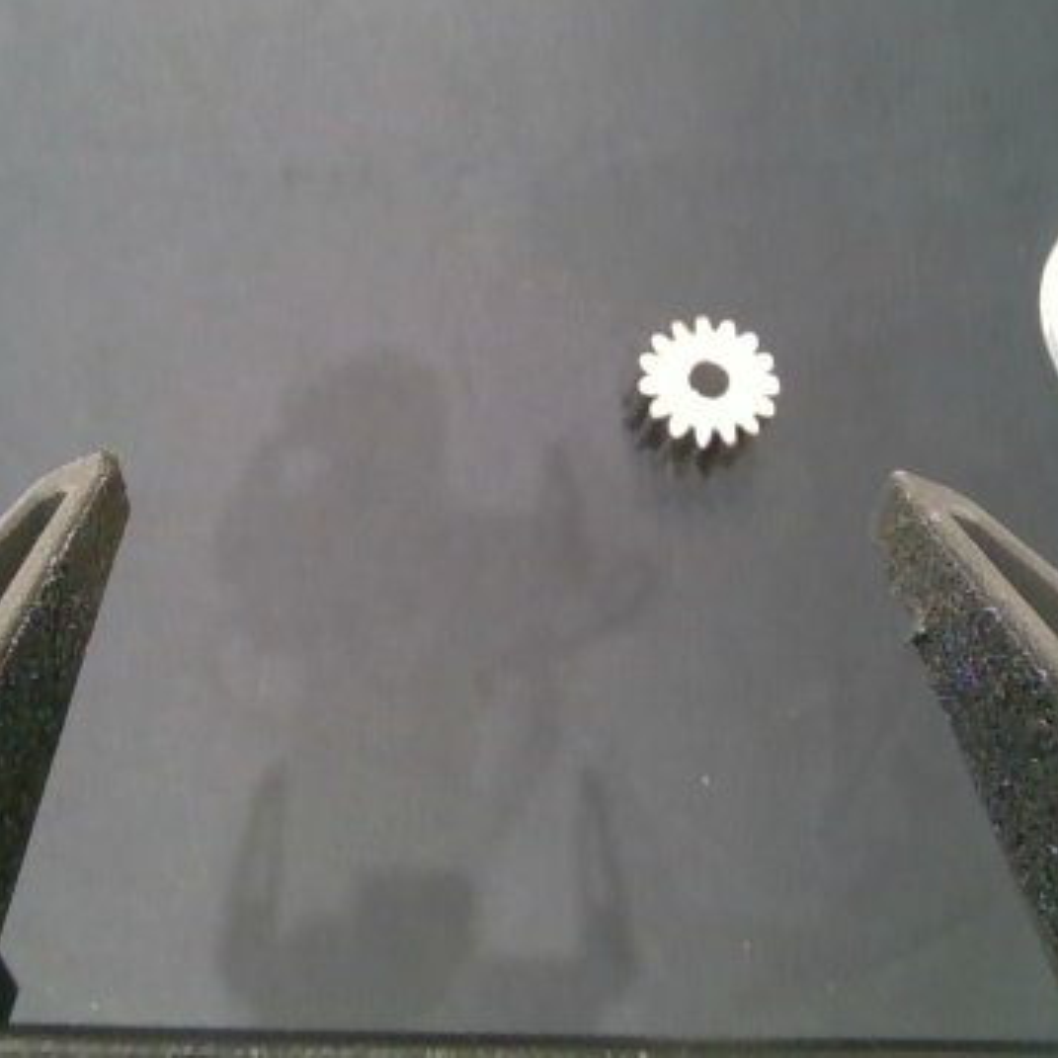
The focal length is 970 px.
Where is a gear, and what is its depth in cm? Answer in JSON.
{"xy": [700, 395], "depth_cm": 35.6}
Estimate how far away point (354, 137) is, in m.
0.414
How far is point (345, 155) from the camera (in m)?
0.411
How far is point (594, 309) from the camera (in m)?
0.390
